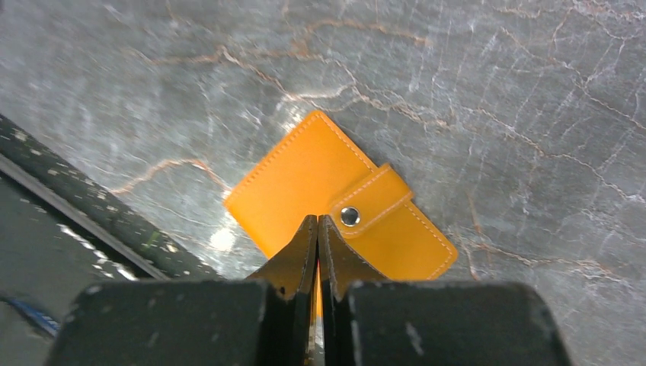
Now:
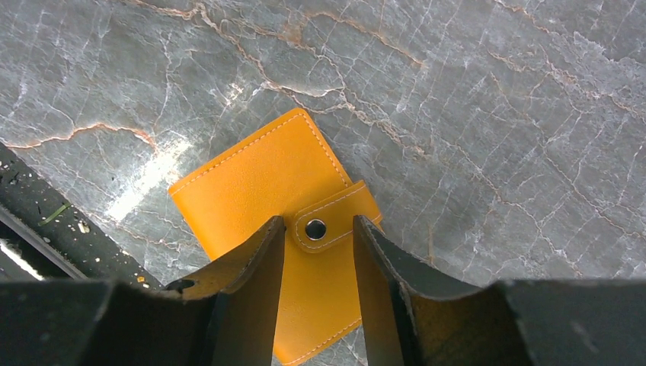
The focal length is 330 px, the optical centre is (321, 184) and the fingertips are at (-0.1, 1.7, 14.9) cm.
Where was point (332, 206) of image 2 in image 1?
[360, 192]
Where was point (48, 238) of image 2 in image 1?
[150, 260]
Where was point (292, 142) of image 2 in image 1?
[314, 141]
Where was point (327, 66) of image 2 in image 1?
[336, 68]
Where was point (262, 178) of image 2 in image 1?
[294, 178]
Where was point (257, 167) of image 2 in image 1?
[289, 170]
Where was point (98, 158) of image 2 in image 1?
[170, 189]
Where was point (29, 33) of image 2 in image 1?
[111, 106]
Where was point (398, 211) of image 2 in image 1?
[432, 186]
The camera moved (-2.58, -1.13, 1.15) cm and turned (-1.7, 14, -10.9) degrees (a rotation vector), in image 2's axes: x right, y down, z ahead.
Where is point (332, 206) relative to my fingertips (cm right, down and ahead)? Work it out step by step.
Same point in image 1: (360, 192)
Lens distortion: small
With the camera's turn undone = (360, 192) rotated by (1.7, -14, 10.9) degrees = (278, 182)
Shift in x = 278 - 332 = -54 px
Pixels from centre = 278 - 321 = -43 px
Depth = (focal length × move right - pixels from centre × move ahead) / shift = (330 × (-2.58) - (-43) × 1.15) / (-54) = (-851.4 - (-49.45)) / (-54) = -801.95 / (-54) = 14.9 cm
Right of the camera = (x - centre x) × depth / focal length = (332 - 321) × 14.9 / 330 = 0.5 cm
Down from the camera = (y - centre y) × depth / focal length = (206 - 184) × 14.9 / 330 = 1.0 cm
Offset = (right, down, depth) - fingertips = (0.5, 1.0, 14.9) - (-0.1, 1.7, 14.9) = (0.6, -0.7, 0.0) cm
If I closed now, would that point be between the fingertips? maybe
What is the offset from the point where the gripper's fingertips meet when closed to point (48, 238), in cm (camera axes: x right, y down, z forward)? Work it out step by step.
Same point in image 1: (150, 260)
Lens distortion: small
With the camera's turn undone = (150, 260) rotated by (1.7, -14, 10.9) degrees = (18, 215)
Shift in x = 18 - 48 = -30 px
Pixels from centre = 18 - 321 = -303 px
Depth = (focal length × move right - pixels from centre × move ahead) / shift = (330 × (-2.58) - (-303) × 1.15) / (-30) = (-851.4 - (-348.45)) / (-30) = -502.95 / (-30) = 16.8 cm
Right of the camera ≈ -14.1 cm
Down from the camera ≈ 2.8 cm
Offset = (right, down, depth) - fingertips = (-14.1, 2.8, 16.8) - (-0.1, 1.7, 14.9) = (-14.0, 1.1, 1.9) cm
If I closed now, would that point be between the fingertips? no
